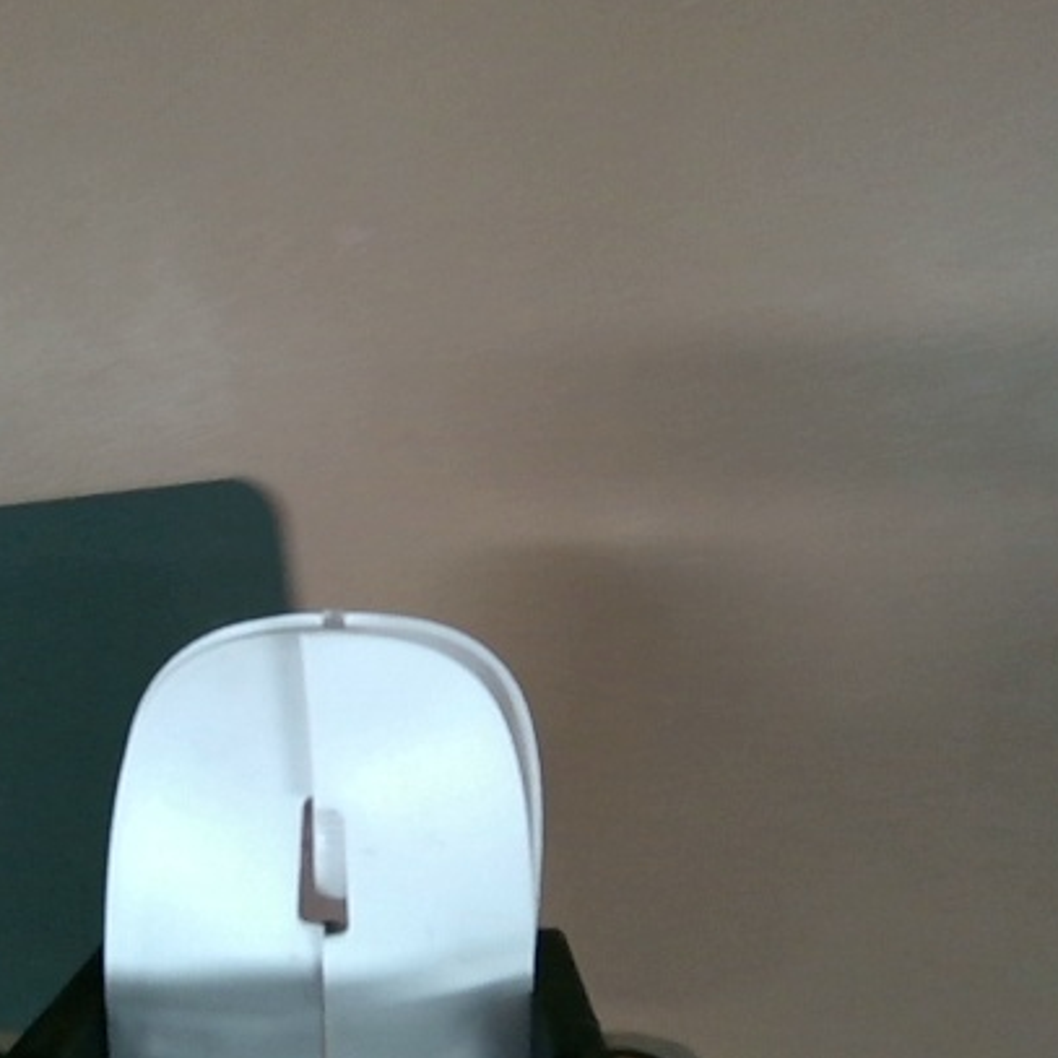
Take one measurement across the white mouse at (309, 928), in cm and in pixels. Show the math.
Real size ≈ 5.8 cm
Edge pixels: (107, 928), (534, 928)
Size in the image = 534 − 107 = 427 px
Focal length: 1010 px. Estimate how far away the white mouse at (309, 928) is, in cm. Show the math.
Distance = focal length × real size / size in the image = 1010 × 5.8 / 427 = 13.7 cm
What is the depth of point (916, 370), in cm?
21.0
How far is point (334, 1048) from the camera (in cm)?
13.8
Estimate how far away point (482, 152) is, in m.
0.209
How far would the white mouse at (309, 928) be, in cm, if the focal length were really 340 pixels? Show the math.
Distance = focal length × real size / size in the image = 340 × 5.8 / 427 = 4.6 cm
